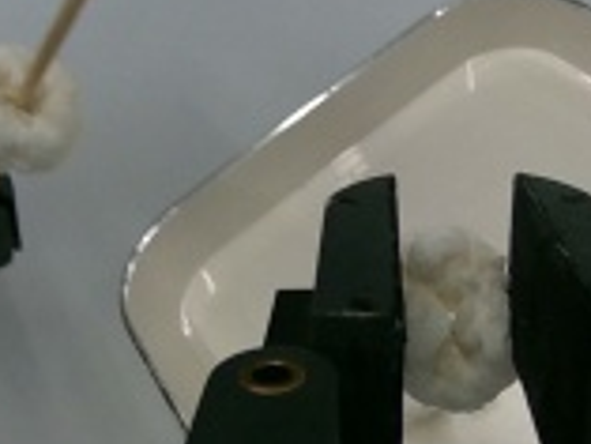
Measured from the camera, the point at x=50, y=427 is 9.0 in away.
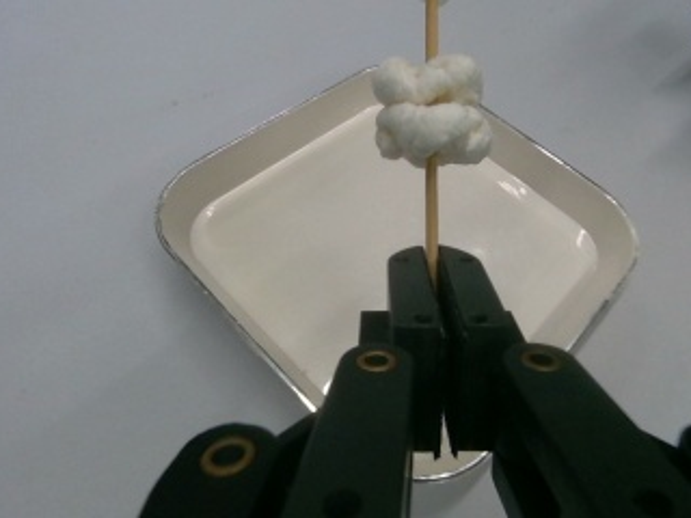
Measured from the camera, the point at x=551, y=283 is 7.4 in away.
